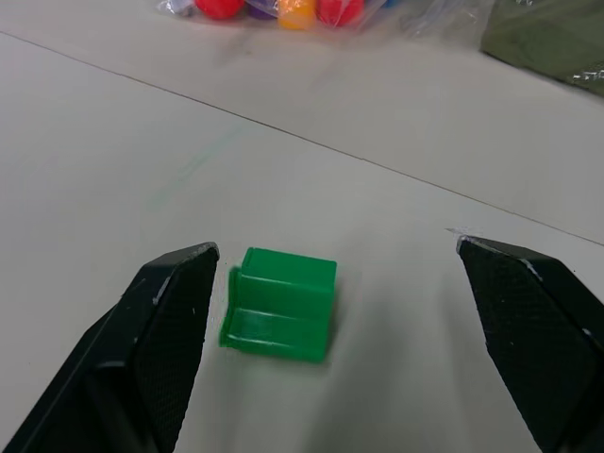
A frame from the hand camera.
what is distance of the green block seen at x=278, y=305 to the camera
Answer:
11.2 cm from the camera.
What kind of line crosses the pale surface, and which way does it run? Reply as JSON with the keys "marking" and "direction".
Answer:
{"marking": "thin dark line", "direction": "diagonal"}
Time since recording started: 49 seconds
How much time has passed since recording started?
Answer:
49 seconds have passed since recording started.
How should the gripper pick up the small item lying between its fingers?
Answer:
Grip gently by opposite sides.
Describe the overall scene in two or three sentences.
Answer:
A small green plastic-looking piece sits on a pale tabletop between two black gripper fingers. Behind it, at the top of the view, are a clear plastic bag of colourful rounded items and a dark green item. A thin dark seam runs diagonally across the surface.
